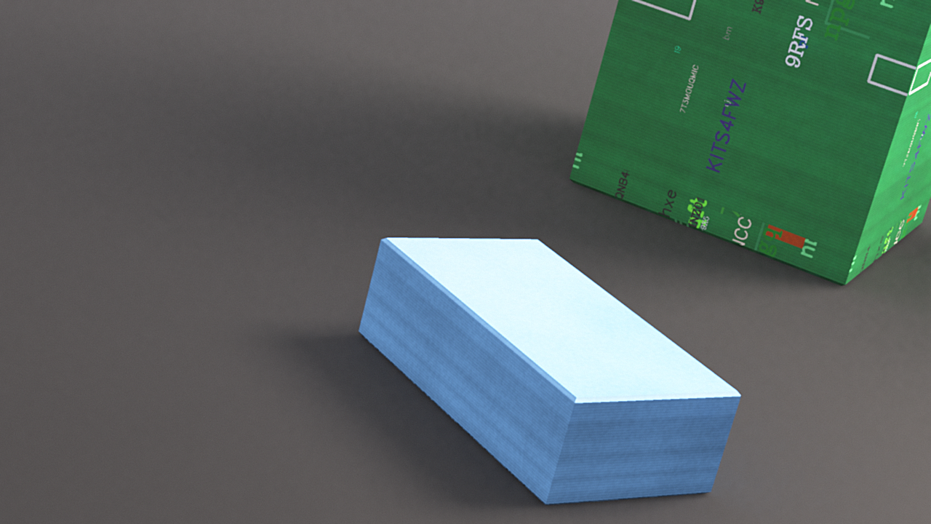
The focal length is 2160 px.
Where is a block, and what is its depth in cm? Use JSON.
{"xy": [548, 370], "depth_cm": 33.6}
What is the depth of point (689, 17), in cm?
47.2
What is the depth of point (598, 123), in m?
0.487
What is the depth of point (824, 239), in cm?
46.9
